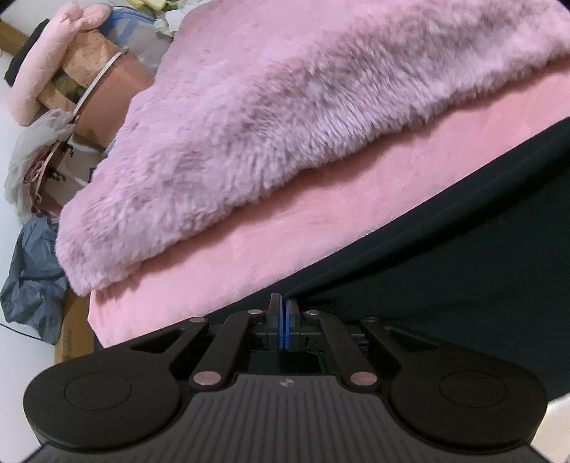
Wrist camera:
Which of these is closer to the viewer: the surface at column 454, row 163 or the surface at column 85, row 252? It looks like the surface at column 454, row 163 is nearer.
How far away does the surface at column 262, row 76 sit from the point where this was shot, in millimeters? I'd estimate 176 millimeters.
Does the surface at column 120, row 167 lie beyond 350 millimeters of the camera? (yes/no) no
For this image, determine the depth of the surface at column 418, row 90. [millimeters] Roughly 167 millimeters.
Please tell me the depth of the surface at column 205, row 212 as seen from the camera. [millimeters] The depth is 226 millimeters.
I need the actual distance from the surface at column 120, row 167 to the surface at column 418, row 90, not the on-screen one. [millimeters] Looks like 296 millimeters.
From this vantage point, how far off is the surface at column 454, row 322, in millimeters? Maybe 145 millimeters.
